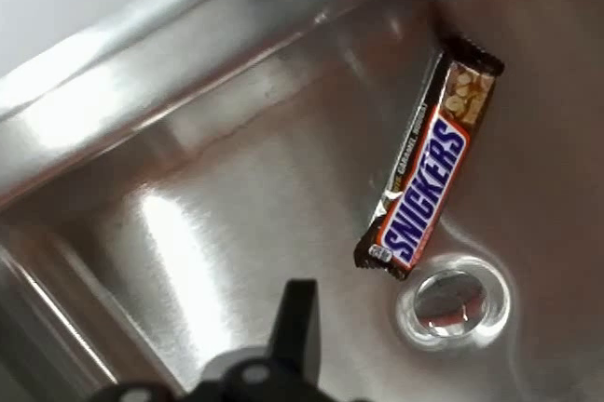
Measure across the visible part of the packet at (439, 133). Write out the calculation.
True size ≈ 12.4 cm
Endpoints: (386, 271), (473, 45)
Size in the image = √((473 − 386)² + (271 − 45)²) = 242 px
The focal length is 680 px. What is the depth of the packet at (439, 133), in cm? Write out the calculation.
Depth = focal length × true size ÷ size in the image = 680 × 12.4 ÷ 242 = 34.8 cm
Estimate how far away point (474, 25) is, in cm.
33.9
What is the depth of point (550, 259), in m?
0.386
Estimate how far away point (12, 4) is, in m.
0.326
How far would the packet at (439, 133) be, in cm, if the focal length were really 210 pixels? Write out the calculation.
Depth = focal length × true size ÷ size in the image = 210 × 12.4 ÷ 242 = 10.8 cm
